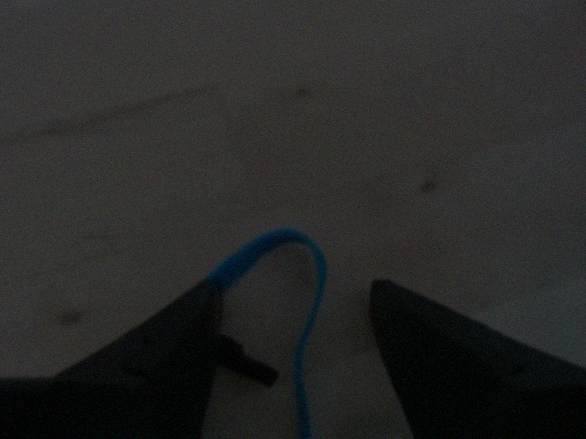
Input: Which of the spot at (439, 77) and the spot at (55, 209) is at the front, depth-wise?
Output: The spot at (55, 209).
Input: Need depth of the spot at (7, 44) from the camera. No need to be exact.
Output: ~101mm.
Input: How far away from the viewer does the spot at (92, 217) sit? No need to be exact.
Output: ~94mm.
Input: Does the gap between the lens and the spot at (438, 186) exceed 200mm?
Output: No.
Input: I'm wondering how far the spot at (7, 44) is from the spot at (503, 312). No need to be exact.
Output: ~149mm.
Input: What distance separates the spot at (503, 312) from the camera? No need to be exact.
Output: ~104mm.
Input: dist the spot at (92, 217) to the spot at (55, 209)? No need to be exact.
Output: ~9mm.
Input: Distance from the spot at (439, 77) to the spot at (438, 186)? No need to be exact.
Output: ~33mm.
